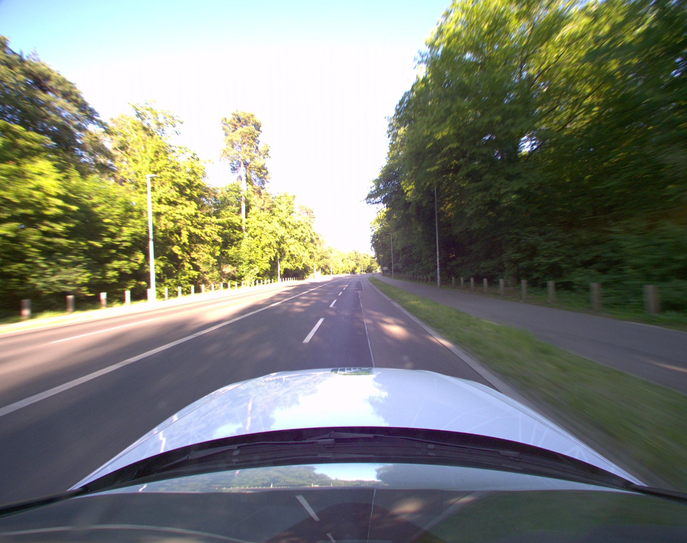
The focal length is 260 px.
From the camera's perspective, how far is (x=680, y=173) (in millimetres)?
8476

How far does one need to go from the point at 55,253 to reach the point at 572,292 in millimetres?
26769

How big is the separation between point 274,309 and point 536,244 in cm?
1302

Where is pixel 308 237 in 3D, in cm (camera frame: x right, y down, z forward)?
(-841, -676, 5362)

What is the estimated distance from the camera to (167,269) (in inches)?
826

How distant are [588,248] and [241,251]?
116 feet

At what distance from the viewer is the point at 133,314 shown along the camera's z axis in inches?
425

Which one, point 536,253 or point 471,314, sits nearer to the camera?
point 471,314

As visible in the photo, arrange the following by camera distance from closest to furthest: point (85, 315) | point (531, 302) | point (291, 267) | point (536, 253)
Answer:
point (531, 302)
point (85, 315)
point (536, 253)
point (291, 267)

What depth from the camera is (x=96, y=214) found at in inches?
572

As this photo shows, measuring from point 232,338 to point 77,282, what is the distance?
46.0ft

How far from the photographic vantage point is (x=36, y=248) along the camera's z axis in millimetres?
11761

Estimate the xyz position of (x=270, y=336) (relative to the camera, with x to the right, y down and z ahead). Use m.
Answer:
(-1.91, 1.62, 6.32)

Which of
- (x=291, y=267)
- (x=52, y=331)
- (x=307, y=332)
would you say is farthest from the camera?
(x=291, y=267)

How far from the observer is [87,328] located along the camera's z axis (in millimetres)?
7700

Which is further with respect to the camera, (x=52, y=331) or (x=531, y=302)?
(x=531, y=302)

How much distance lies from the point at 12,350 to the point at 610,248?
19.0 metres

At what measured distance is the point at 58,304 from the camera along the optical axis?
13.1 meters

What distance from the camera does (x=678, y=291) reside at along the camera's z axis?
21.3ft

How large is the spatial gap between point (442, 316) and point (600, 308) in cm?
464

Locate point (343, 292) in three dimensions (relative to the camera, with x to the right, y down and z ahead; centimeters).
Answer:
(-40, 177, 2012)

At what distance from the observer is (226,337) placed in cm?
630
